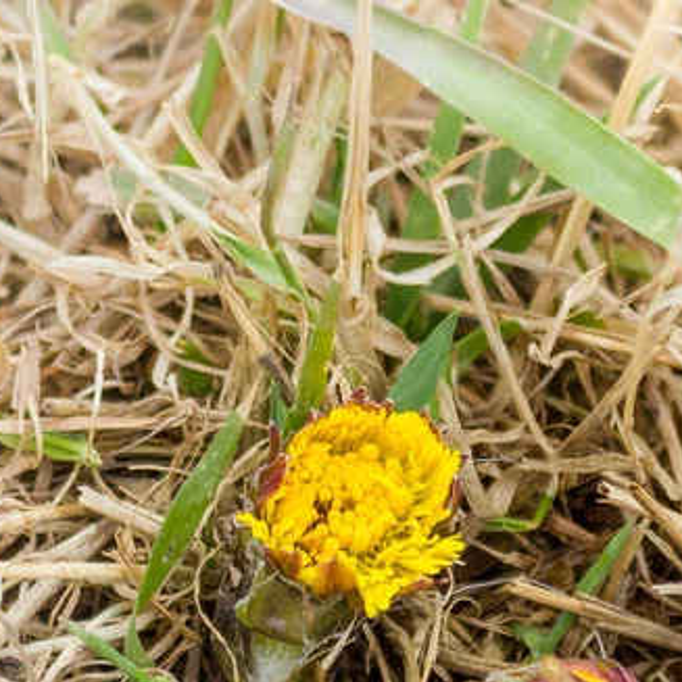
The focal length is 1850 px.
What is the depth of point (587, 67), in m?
0.18
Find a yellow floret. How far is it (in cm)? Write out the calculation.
Position in the image: (361, 505)
Endpoints: (288, 576), (436, 432)
Size in the image = sqrt((436 - 288)**2 + (576 - 432)**2) = 206 px
Real size ~ 1.5 cm
Distance = focal length * real size / size in the image = 1850 * 1.5 / 206 = 13.5 cm
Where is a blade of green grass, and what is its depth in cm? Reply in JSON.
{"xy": [172, 555], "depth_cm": 13.9}
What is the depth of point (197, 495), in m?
0.14
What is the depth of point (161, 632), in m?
0.15
